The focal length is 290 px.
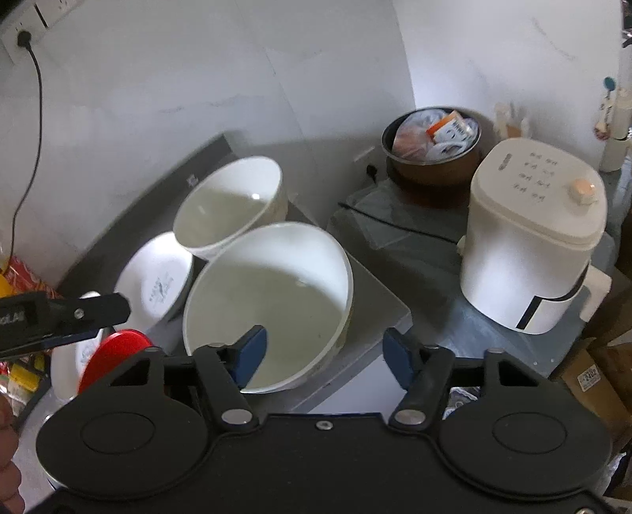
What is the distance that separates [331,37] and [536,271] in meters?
0.649

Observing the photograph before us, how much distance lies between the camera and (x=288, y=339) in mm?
277

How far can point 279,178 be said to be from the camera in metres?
0.310

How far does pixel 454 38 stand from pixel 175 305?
802 mm

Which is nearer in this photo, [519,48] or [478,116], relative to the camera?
[519,48]

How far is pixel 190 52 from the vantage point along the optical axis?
1.349 feet

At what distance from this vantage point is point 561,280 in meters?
0.284

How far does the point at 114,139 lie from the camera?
1.380 ft

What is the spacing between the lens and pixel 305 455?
0.046m

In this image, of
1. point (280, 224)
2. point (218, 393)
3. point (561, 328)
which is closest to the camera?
point (218, 393)

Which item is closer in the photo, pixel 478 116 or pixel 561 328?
pixel 561 328

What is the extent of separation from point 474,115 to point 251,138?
581mm

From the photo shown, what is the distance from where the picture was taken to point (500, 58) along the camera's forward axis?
1.474ft

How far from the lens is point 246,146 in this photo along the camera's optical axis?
606 mm

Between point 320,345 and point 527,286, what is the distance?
0.937 feet

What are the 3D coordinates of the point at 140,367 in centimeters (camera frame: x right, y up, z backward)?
(-5.9, -3.3, -7.4)

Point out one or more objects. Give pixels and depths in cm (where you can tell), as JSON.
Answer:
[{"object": "marble wall", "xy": [196, 78], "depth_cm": 45.2}, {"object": "white countertop appliance", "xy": [533, 233], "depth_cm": 26.4}, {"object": "socket", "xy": [30, 23]}, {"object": "black cord", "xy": [40, 130]}, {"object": "brown pot", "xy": [435, 152], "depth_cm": 54.2}]

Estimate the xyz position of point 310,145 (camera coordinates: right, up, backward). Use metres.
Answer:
(-0.042, 0.297, -0.698)
